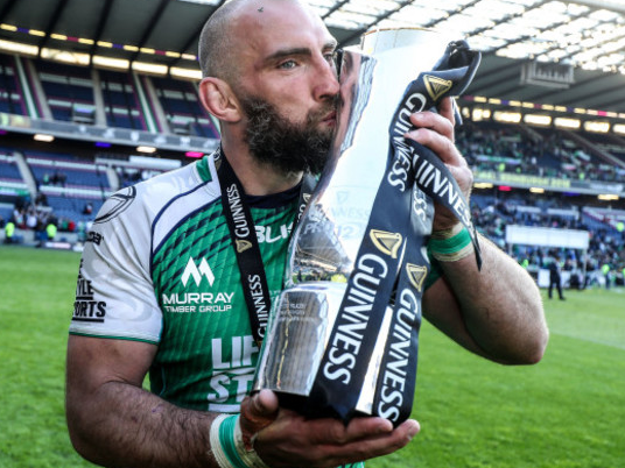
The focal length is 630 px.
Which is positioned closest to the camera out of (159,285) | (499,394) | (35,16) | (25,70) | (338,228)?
(338,228)

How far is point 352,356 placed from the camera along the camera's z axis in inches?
39.0

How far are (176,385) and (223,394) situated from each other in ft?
0.44

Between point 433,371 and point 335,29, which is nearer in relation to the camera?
point 433,371

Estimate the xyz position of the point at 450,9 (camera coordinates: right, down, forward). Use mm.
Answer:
(5591, -9088, 25982)

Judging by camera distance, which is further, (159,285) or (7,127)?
(7,127)

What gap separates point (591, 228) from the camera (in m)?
41.9

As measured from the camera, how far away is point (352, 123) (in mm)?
1234

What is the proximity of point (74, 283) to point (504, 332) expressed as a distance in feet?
47.0

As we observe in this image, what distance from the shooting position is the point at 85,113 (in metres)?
37.6

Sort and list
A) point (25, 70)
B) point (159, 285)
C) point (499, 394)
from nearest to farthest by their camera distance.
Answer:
1. point (159, 285)
2. point (499, 394)
3. point (25, 70)

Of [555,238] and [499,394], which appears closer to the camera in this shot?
[499,394]

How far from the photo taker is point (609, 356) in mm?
10006

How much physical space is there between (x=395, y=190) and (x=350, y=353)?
1.03 feet

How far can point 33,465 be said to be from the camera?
400 cm

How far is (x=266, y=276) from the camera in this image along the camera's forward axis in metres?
1.58

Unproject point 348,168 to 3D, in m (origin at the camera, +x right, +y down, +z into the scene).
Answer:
(0.07, -0.12, 1.17)

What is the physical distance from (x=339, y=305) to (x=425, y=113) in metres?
0.44

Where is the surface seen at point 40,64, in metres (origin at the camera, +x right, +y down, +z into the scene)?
(-16.57, -10.32, 38.34)

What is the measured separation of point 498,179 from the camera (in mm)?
41922

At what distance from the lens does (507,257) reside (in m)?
1.62

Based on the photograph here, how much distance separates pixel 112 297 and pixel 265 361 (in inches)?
22.8

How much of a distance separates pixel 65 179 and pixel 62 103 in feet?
18.0
